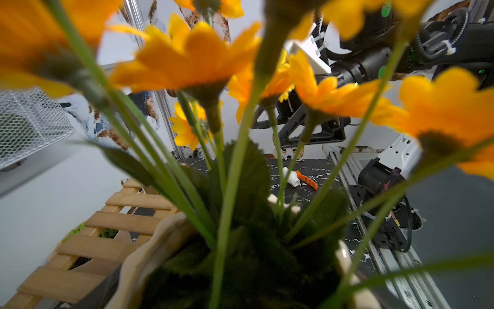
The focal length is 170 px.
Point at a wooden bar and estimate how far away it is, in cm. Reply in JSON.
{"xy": [100, 248], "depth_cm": 17.3}
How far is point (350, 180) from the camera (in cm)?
60.3
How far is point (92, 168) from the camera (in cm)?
49.9
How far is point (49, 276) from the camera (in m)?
0.153
